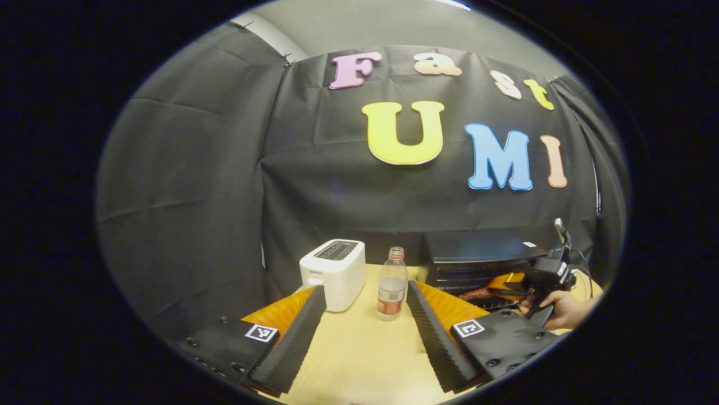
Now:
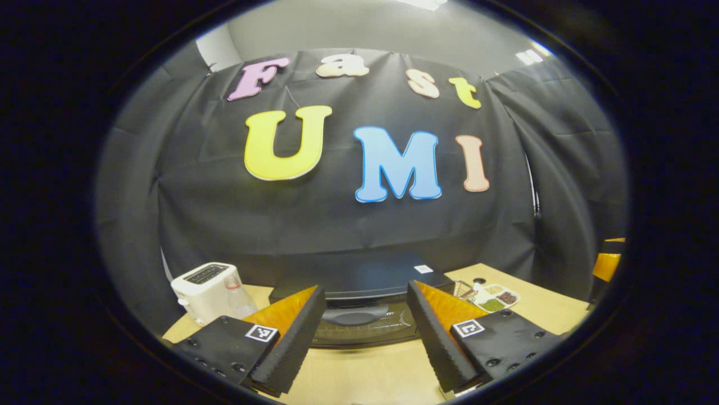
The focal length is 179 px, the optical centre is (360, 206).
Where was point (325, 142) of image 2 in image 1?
[443, 134]
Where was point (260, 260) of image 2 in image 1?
[379, 237]
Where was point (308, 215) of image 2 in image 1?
[430, 198]
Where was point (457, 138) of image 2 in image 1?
[541, 138]
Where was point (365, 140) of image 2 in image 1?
[474, 135]
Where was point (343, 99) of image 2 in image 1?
[448, 96]
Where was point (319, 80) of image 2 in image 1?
[420, 76]
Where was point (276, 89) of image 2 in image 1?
[380, 82]
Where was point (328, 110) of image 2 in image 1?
[440, 106]
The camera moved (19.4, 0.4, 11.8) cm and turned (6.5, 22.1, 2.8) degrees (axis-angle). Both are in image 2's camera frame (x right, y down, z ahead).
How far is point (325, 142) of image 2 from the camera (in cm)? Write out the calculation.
Same point in image 1: (443, 134)
Lens distortion: too large to triangulate
Estimated depth: about 62.7 cm
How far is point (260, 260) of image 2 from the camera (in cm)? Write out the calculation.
Same point in image 1: (379, 237)
Lens distortion: too large to triangulate
Estimated depth: about 60.9 cm
